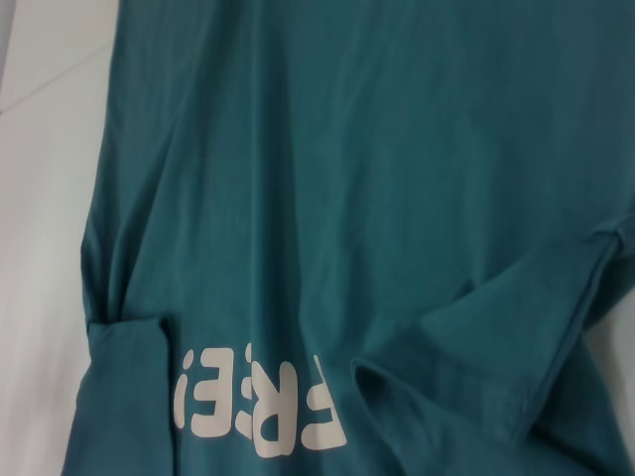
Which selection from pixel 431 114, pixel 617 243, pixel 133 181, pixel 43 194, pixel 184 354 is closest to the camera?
pixel 617 243

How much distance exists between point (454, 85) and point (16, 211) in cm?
59.7

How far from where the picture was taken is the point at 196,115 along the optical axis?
0.453 m

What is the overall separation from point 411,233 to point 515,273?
6.6cm

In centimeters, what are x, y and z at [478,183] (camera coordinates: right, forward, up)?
(7.1, 27.5, 2.6)

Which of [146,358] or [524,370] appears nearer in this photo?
[524,370]

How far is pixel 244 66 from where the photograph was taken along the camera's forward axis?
437mm

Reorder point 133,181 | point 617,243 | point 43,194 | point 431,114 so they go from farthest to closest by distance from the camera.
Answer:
point 43,194, point 133,181, point 431,114, point 617,243

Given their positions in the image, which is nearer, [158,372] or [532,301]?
[532,301]

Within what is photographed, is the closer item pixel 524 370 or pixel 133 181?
pixel 524 370

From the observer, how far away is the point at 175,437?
0.401 metres

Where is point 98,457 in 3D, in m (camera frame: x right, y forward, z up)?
(-0.166, 0.450, -0.161)

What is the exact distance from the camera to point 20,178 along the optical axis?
0.726 m

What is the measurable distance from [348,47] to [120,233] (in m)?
0.244

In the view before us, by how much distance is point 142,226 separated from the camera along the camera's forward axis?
482 mm

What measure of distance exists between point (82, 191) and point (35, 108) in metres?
0.218

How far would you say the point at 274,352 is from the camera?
0.335 meters

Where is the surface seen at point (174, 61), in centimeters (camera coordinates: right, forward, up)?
(-12.6, 51.2, 15.2)

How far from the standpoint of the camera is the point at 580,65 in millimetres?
255

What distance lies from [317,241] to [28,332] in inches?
16.12

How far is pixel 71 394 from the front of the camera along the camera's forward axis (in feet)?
1.711

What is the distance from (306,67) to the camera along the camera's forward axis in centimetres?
38.6

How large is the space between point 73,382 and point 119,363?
0.334ft
